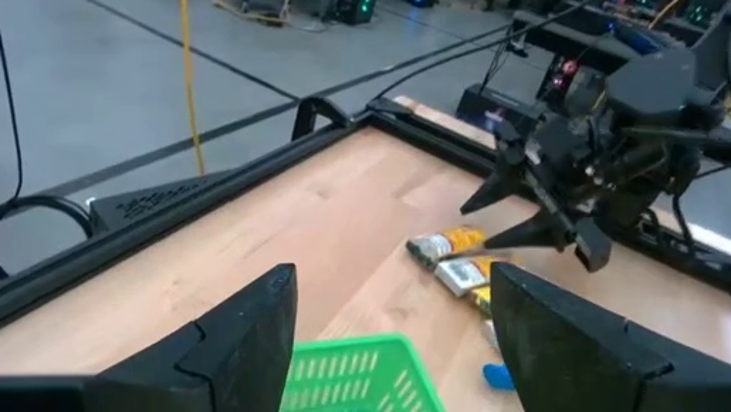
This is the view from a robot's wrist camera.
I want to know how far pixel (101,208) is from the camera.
79.4 centimetres.

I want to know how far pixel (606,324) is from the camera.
7.4 centimetres.

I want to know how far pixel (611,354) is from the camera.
6.6 centimetres.

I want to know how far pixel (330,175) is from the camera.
54.9 centimetres.

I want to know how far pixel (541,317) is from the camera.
8.3 centimetres.

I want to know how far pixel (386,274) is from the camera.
43.0 centimetres.

